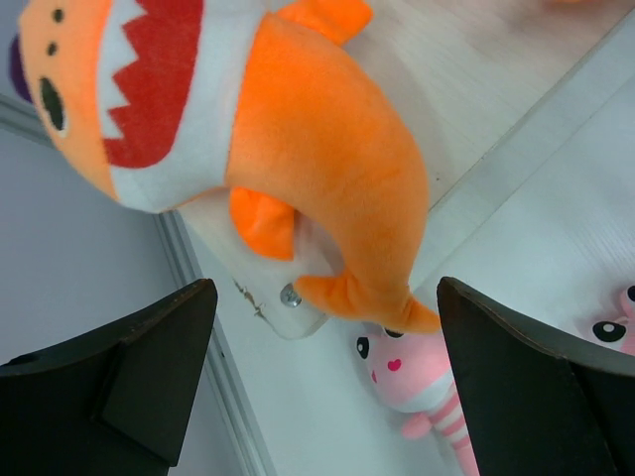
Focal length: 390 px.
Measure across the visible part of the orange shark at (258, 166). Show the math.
True size ≈ 15.1 cm
Endpoints: (72, 166), (424, 166)
Apparent size = 424 - 72 = 352 px
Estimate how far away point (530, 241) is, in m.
0.484
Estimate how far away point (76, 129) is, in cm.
15.3
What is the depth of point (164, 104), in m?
0.142
